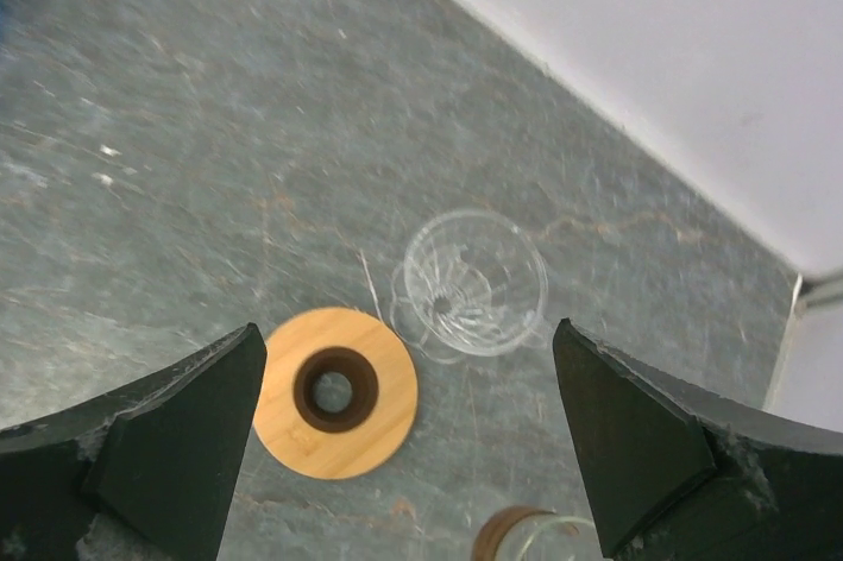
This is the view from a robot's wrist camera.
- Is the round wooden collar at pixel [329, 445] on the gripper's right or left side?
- left
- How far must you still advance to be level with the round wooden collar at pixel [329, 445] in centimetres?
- 5.2cm
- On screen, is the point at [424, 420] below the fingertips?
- yes
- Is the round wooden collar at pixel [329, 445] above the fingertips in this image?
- no
